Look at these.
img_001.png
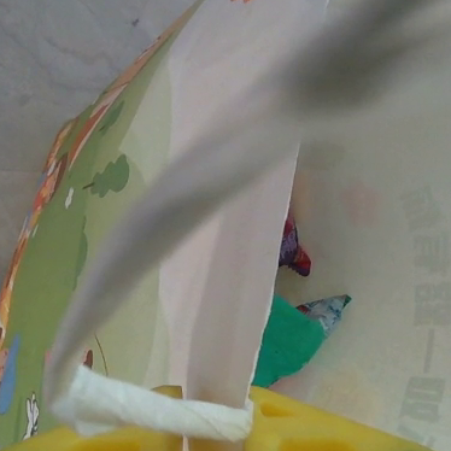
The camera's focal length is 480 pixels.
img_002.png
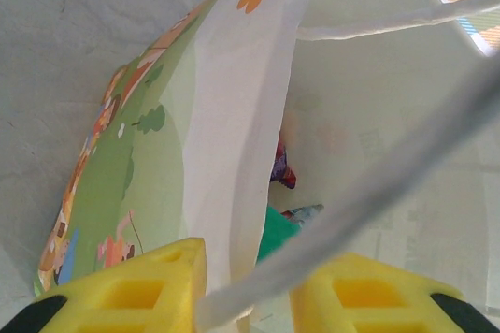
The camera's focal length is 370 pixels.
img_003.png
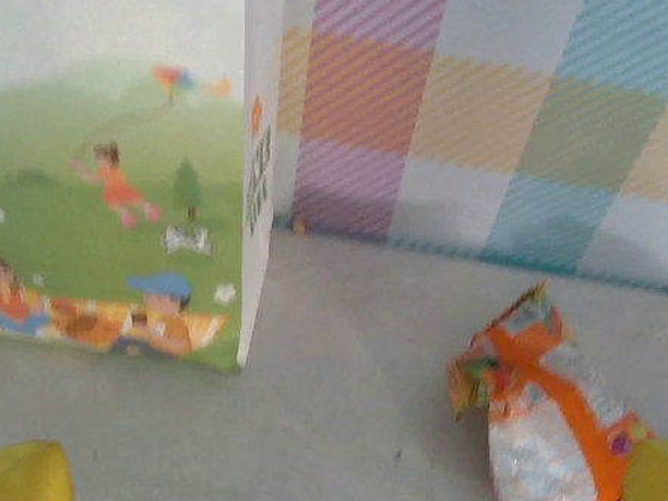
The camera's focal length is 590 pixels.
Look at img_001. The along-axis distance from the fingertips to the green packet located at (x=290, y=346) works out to 0.135 metres.
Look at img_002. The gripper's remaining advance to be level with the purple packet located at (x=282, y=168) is 0.185 metres.
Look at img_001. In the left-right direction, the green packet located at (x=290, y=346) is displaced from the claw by 0.046 metres right.
